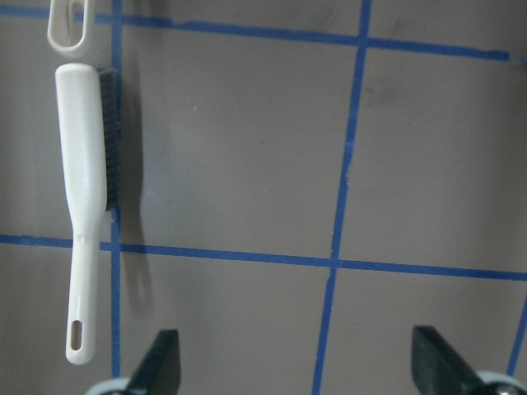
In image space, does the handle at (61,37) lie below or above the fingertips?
Above
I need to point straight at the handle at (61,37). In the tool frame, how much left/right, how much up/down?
8.4 in to the left / 7.7 in up
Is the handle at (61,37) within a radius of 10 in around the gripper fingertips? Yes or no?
No
